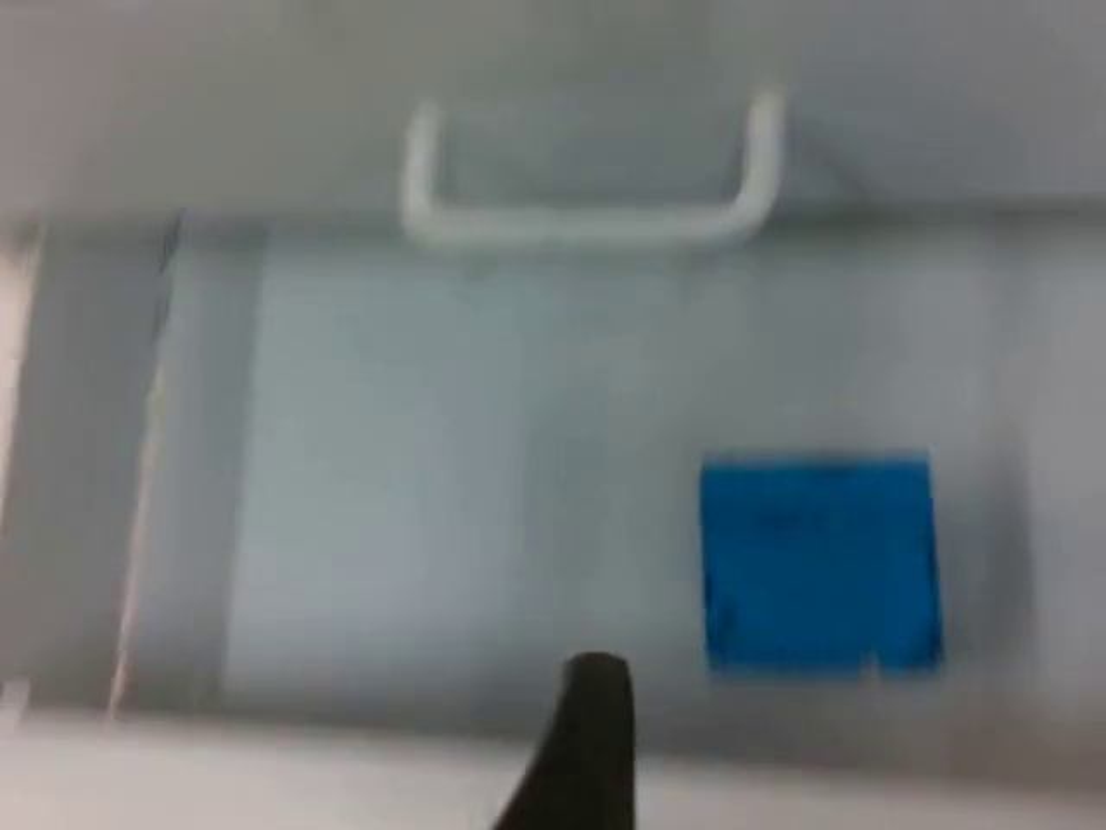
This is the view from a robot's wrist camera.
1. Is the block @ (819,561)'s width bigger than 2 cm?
Yes.
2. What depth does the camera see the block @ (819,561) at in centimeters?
About 22.8 cm.
